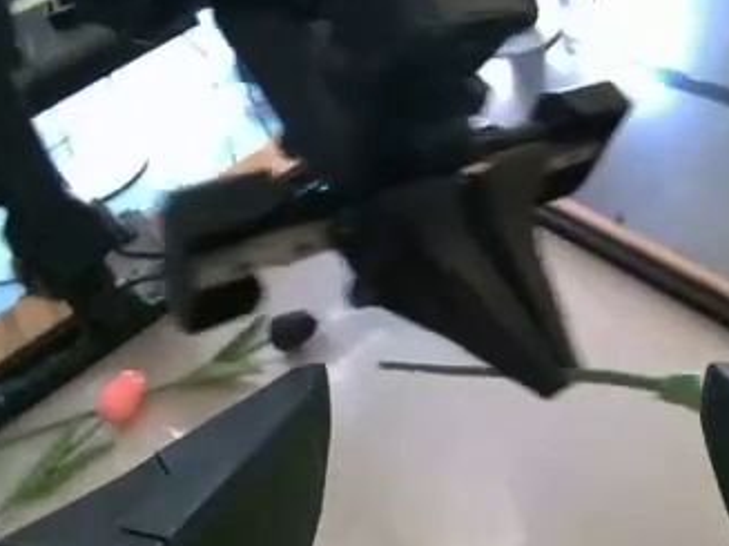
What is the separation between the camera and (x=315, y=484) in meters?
0.097

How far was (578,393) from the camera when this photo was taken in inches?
21.57

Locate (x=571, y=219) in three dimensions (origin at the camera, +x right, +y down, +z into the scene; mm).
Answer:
(200, -51, 675)

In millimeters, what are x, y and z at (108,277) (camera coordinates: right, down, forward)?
(-248, 4, 751)

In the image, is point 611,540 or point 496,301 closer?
point 496,301

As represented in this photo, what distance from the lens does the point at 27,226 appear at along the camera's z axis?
0.647 meters

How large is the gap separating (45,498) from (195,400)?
143 millimetres

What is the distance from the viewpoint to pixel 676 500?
46.3 cm

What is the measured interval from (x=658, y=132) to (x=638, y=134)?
5.9 cm

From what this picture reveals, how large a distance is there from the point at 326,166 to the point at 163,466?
0.174m

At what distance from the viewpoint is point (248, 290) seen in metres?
0.249

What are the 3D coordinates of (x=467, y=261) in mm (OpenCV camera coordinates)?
(33, -4, 225)

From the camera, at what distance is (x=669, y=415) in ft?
1.669

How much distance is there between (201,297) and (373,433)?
0.376 meters

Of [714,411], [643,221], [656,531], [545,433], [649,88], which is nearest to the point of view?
[714,411]

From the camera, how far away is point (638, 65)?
234.5 centimetres

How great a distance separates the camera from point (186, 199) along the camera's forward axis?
20.8cm

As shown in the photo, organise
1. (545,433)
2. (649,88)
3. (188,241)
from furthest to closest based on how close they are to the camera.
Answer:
(649,88) > (545,433) > (188,241)

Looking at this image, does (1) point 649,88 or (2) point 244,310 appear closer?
(2) point 244,310

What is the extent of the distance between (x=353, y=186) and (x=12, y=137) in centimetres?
44.1

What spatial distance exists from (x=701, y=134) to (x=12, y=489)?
1937mm

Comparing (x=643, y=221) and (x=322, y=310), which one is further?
(x=643, y=221)

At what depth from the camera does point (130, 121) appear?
281.3 centimetres
